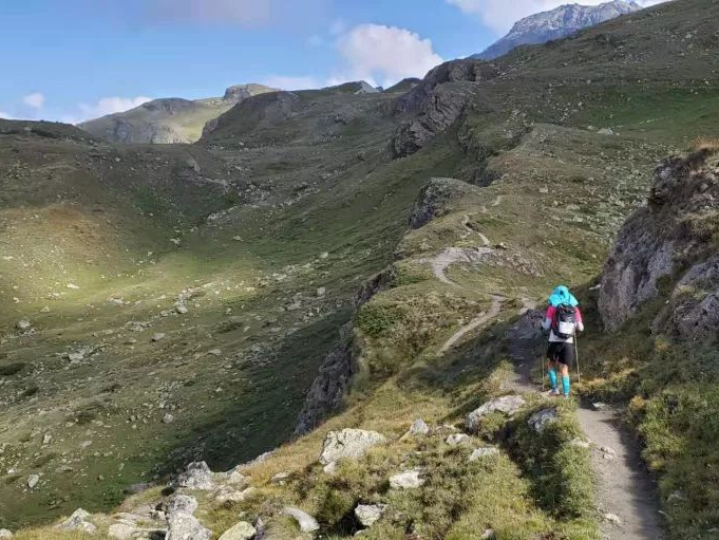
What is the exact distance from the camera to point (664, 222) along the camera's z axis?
23.8 metres

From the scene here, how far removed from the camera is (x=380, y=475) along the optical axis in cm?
1445

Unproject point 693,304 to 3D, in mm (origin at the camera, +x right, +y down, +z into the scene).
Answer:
(10918, 1145, 16820)

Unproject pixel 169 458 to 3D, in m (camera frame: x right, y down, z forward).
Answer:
(-12.37, 12.52, 39.26)

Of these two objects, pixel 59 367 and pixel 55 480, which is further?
pixel 59 367

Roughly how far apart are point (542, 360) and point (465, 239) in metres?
26.0

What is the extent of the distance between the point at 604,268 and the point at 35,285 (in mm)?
73808

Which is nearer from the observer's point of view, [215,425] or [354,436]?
[354,436]

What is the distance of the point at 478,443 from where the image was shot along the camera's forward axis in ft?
49.3

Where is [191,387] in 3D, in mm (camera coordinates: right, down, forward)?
(-13471, 9641, 48211)

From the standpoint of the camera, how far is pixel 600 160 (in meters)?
66.8

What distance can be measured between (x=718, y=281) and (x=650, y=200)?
972 cm

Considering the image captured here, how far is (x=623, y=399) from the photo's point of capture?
15660 mm

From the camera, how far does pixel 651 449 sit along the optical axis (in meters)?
12.3

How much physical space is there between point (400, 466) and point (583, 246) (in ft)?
127

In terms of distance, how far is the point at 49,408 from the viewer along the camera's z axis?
48716 millimetres

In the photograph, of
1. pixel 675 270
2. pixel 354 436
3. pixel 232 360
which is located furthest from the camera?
pixel 232 360

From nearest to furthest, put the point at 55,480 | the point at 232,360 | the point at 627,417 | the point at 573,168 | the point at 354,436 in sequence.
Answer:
the point at 627,417 → the point at 354,436 → the point at 55,480 → the point at 232,360 → the point at 573,168

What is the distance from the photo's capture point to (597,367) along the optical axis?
18915mm

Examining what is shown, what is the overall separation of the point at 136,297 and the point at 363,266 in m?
29.7

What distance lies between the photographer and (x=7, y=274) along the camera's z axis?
7819cm

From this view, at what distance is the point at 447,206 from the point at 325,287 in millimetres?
16993
